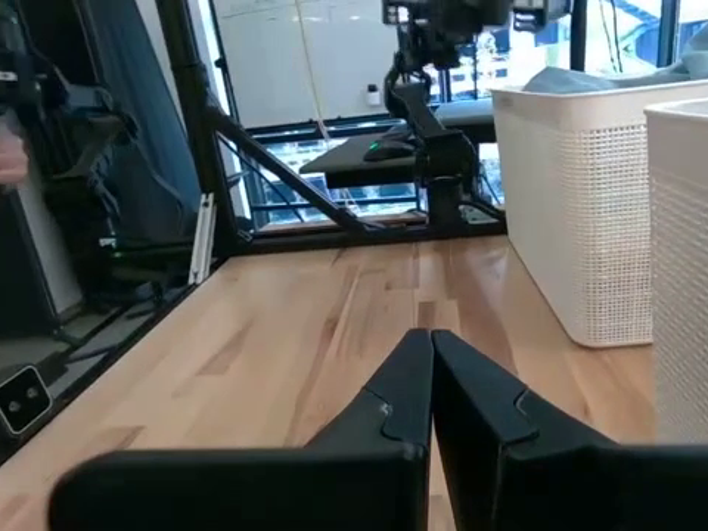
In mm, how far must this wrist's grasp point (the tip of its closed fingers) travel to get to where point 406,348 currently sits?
18

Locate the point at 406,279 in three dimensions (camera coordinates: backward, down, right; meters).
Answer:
(-0.629, 0.019, 0.070)

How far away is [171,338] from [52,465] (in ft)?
0.637

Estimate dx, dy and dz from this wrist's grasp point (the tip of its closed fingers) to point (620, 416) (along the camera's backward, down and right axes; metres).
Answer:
(-0.226, 0.092, 0.176)

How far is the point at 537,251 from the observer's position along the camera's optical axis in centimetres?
51.5

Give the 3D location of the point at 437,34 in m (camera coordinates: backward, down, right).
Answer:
(-0.574, -0.280, 0.102)

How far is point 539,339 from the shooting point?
44.5cm

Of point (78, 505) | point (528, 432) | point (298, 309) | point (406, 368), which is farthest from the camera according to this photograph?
point (298, 309)

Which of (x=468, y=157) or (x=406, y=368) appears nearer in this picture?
(x=406, y=368)

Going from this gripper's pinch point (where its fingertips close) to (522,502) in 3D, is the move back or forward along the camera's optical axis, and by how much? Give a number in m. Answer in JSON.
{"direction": "back", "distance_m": 0.056}

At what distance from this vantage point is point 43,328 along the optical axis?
3153mm

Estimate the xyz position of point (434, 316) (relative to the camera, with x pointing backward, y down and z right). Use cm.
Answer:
(-52.0, 5.6, 8.9)

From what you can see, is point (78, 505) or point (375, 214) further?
point (375, 214)

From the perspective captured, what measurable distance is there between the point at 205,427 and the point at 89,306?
3.663 meters

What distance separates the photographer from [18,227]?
2942mm

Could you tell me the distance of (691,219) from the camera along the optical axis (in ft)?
0.550

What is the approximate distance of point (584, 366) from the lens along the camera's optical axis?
0.397m

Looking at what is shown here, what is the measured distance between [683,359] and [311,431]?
0.865 feet

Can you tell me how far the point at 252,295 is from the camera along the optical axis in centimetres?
64.6

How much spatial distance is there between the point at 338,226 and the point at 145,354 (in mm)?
386

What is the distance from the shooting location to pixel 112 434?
405mm

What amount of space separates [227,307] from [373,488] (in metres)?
0.607

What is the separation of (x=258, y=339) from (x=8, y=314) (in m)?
3.311

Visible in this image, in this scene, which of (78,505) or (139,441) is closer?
(78,505)

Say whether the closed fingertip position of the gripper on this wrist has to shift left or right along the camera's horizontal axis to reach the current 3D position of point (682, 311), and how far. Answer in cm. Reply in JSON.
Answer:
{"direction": "right", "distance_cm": 11.9}

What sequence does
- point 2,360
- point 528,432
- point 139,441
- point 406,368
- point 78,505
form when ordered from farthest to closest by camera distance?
point 2,360 → point 139,441 → point 406,368 → point 528,432 → point 78,505

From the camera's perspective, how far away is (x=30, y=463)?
0.385m
